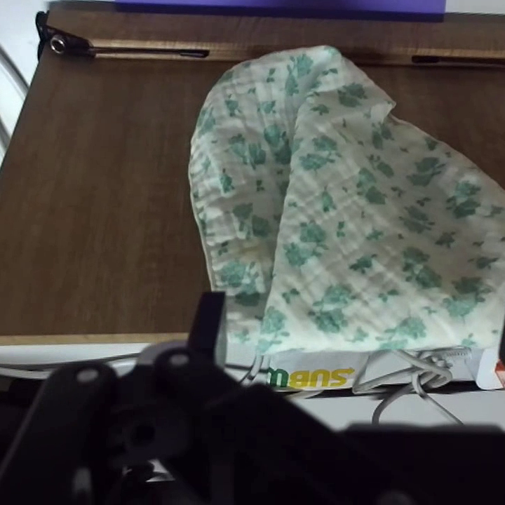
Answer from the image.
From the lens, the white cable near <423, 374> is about 0.630 m away.
